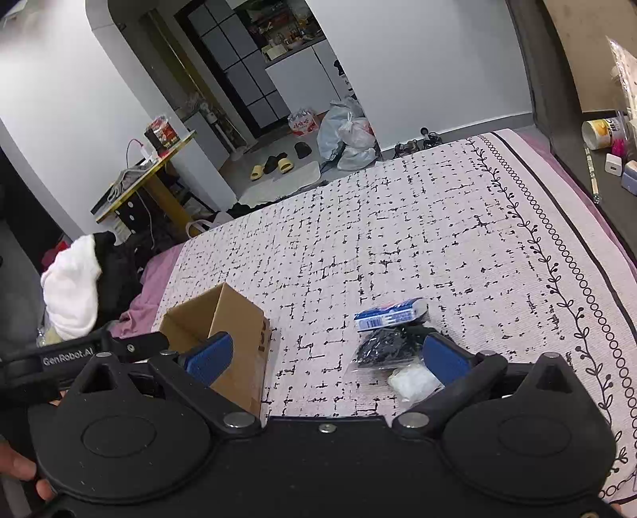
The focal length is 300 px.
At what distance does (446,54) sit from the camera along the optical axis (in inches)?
42.02

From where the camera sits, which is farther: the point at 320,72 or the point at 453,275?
the point at 320,72

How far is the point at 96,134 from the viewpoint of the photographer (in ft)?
4.419

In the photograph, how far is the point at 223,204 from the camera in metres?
1.964

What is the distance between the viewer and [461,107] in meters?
1.253

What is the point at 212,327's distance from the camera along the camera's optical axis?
12.27 inches

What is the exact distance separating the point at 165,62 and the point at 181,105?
610mm

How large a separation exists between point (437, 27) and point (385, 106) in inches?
20.11

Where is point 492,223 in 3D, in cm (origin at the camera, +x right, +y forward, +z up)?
(23.3, 37.0, 5.6)

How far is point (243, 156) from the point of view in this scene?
2979 millimetres

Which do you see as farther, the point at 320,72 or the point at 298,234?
the point at 320,72

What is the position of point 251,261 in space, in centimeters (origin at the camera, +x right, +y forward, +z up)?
(-15.5, 59.3, 0.2)

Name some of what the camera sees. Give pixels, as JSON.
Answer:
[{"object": "dark headboard ledge", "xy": [605, 167]}]

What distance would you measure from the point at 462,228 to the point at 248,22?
314.4 cm

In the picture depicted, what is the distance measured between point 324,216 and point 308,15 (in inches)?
106.73

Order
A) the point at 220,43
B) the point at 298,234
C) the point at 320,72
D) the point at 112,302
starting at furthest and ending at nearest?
the point at 220,43 > the point at 320,72 > the point at 112,302 > the point at 298,234

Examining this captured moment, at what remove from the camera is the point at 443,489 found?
0.036 meters

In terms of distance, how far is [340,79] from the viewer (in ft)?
7.382
